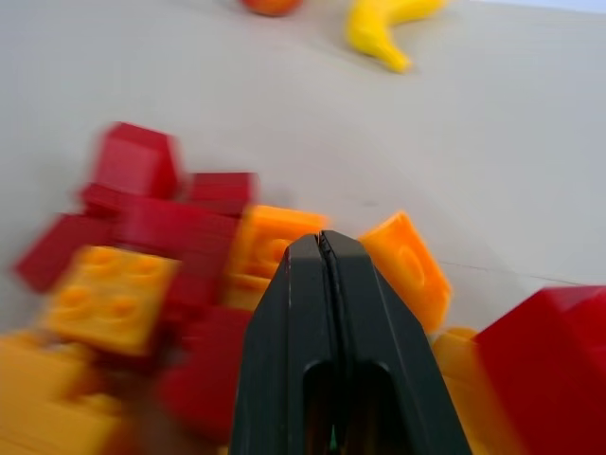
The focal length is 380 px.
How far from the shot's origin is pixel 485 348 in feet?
0.360

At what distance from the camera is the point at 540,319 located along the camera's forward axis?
0.314 feet

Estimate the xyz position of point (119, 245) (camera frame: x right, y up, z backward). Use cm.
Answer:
(-6.5, -0.7, -13.5)

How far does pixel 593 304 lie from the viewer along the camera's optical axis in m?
0.090

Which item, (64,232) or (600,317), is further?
(64,232)

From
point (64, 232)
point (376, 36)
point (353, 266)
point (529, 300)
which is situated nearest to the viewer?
point (353, 266)

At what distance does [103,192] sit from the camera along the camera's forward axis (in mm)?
145

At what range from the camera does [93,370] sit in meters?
0.104

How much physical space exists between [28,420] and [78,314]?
0.095ft

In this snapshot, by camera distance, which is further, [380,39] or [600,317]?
[380,39]

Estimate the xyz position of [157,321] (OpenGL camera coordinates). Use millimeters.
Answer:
(-42, -28, -112)

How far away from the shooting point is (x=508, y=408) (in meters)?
0.100

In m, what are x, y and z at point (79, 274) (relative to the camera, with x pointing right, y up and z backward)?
(-0.068, -0.015, -0.115)

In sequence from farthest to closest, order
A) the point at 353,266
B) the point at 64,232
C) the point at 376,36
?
the point at 376,36 > the point at 64,232 > the point at 353,266

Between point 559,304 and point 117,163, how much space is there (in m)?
0.154

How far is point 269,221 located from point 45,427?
8.8cm

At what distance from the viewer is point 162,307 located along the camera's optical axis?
0.372 feet

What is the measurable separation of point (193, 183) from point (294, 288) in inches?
4.14

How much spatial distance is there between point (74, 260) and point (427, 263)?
12.4 cm

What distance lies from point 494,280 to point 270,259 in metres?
0.096

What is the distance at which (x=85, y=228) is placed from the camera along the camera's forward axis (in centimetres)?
13.9

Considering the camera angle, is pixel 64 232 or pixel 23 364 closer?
pixel 23 364

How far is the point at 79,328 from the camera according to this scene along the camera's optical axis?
0.104 meters
